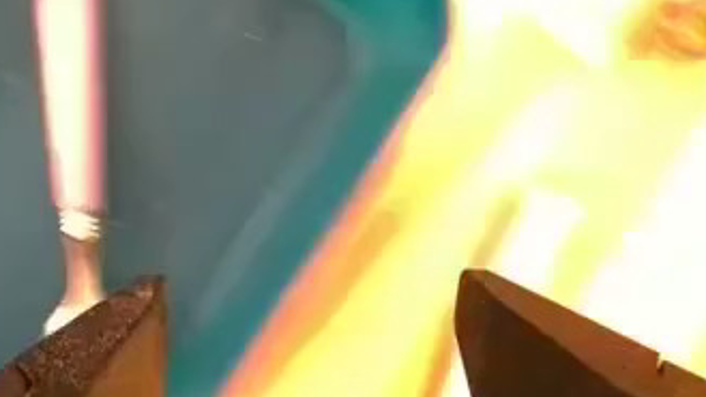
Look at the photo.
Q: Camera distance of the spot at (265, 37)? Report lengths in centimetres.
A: That's 22.5 centimetres.
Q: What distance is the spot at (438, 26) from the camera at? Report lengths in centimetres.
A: 18.6 centimetres, roughly.
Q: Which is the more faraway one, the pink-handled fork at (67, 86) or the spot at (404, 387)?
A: That's the spot at (404, 387).
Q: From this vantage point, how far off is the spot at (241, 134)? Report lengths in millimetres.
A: Depth: 228 millimetres.
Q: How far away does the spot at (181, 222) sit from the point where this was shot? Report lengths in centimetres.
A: 22.9 centimetres from the camera.
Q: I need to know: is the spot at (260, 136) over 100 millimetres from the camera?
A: yes
